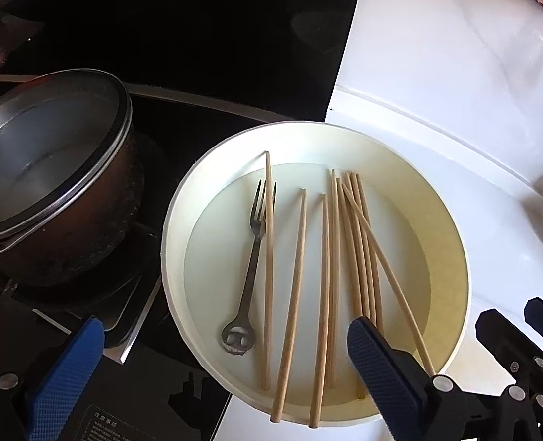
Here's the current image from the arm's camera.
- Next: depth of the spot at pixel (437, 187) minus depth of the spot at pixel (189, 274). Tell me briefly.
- 14.4 centimetres more distance.
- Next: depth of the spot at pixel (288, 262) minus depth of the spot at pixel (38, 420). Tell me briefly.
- 24.2 centimetres more distance.
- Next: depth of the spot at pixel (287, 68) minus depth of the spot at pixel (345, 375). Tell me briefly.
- 11.7 centimetres more distance.
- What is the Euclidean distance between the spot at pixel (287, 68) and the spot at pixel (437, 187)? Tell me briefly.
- About 27.5 centimetres apart.
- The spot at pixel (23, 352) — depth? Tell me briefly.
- Around 22.0 centimetres.
